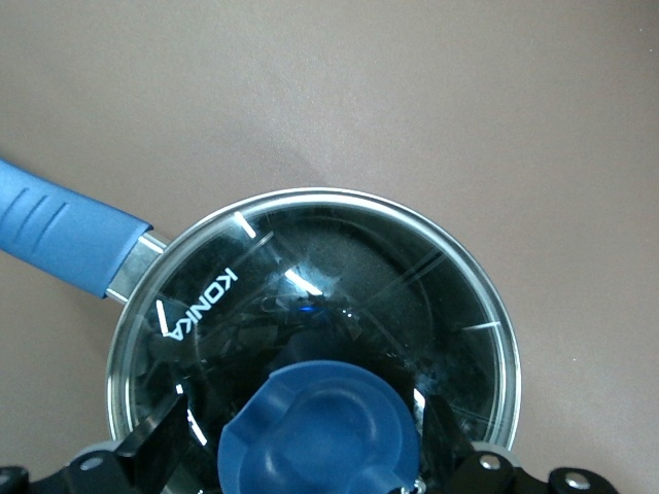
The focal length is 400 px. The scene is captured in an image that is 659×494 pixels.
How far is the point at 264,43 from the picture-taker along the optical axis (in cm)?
23.9

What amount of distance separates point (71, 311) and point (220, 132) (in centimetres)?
14.3

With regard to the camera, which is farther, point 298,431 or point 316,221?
point 316,221

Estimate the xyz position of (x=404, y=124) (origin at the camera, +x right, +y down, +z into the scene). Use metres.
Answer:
(0.044, -0.079, 0.246)

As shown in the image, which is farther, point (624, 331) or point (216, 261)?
point (624, 331)

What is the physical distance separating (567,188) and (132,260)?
10.01 inches

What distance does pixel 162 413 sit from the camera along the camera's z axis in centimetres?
13.2

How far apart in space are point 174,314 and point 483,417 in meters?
0.136

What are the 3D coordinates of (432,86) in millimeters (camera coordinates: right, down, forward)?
(62, -102, 245)

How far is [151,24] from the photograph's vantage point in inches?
9.26

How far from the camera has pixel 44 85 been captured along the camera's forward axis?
235 mm

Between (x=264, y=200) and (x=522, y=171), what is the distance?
17.4cm

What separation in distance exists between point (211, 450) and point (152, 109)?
0.632ft

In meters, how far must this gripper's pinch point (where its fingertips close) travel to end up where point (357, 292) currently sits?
0.050

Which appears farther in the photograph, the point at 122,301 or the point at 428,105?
the point at 428,105

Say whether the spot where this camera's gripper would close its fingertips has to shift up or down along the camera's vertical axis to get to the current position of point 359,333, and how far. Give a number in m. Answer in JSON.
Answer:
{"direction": "up", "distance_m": 0.028}

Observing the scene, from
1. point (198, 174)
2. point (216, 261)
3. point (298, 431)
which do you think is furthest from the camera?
point (198, 174)

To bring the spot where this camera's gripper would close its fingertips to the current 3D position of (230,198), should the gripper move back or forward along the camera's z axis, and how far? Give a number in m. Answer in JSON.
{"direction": "forward", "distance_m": 0.079}

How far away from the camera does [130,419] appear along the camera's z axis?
0.164 metres

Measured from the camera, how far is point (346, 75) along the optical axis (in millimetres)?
242

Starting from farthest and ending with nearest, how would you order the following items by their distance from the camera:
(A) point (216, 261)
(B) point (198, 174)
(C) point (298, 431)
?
(B) point (198, 174) → (A) point (216, 261) → (C) point (298, 431)

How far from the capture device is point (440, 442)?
0.123 meters

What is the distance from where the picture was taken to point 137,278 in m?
0.173

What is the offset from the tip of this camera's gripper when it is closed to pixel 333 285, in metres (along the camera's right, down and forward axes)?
(0.010, -0.048, 0.003)

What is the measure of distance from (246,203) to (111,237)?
2.36 inches

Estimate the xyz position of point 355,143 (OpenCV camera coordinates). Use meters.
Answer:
(0.014, -0.066, 0.245)

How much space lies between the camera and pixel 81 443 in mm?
248
